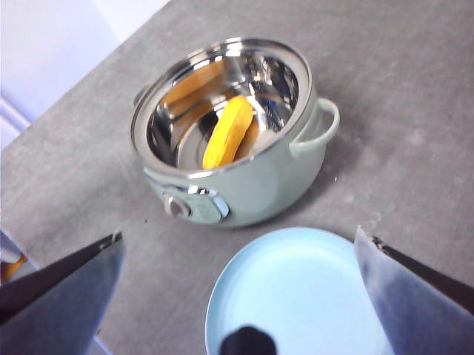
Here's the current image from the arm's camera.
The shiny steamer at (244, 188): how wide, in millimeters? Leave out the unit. 225
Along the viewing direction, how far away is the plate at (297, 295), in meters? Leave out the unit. 0.376
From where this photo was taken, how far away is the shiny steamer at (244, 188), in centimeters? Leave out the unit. 36.6
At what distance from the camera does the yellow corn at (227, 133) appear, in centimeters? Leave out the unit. 44.7
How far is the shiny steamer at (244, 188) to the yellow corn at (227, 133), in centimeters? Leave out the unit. 11.0
